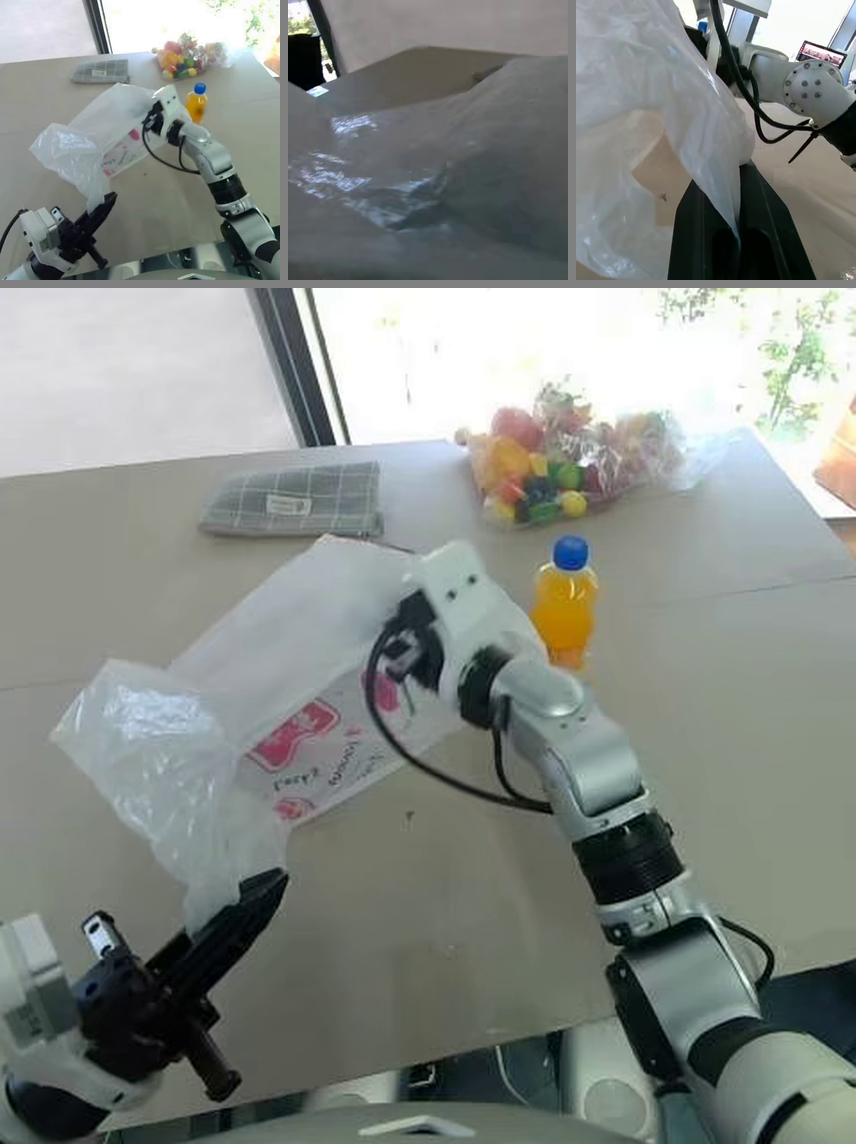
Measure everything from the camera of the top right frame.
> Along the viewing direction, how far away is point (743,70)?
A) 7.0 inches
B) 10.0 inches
B)
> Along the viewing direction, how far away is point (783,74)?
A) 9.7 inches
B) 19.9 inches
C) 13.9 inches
A)
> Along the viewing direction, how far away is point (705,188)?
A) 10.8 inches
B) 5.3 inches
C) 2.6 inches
C)
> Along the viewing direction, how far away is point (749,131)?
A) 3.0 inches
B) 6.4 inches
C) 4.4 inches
A)
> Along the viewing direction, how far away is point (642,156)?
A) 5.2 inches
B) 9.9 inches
B)
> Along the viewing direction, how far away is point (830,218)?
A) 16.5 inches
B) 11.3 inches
B)
